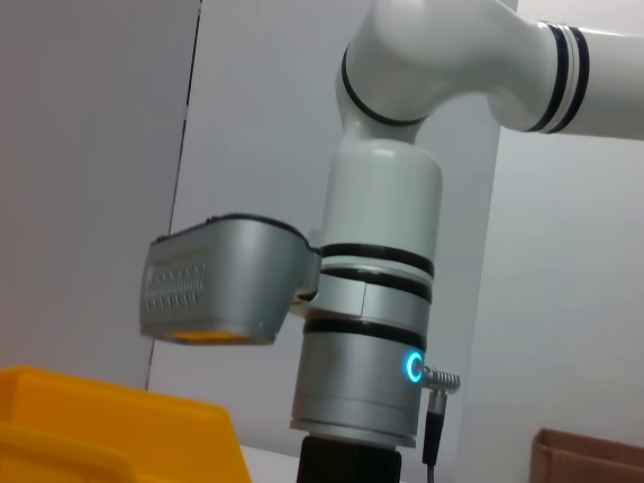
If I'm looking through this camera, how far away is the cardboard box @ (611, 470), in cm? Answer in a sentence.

Along the camera's viewing axis, the cardboard box @ (611, 470) is 234.6 cm out.

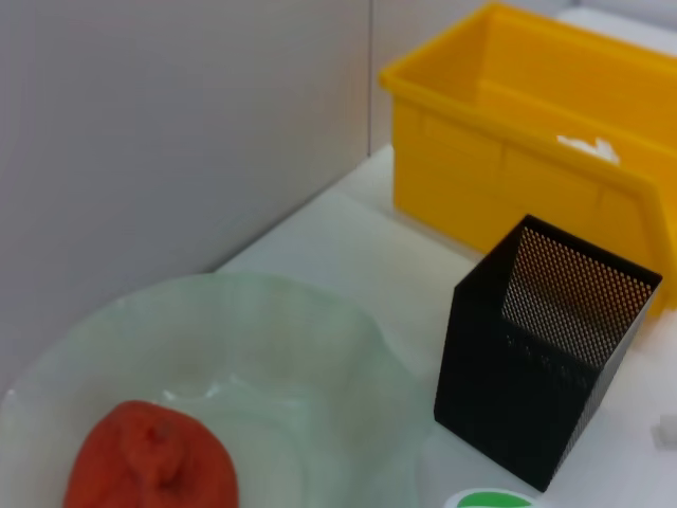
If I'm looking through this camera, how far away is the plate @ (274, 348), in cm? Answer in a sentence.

Along the camera's viewing axis, the plate @ (274, 348) is 39.0 cm out.

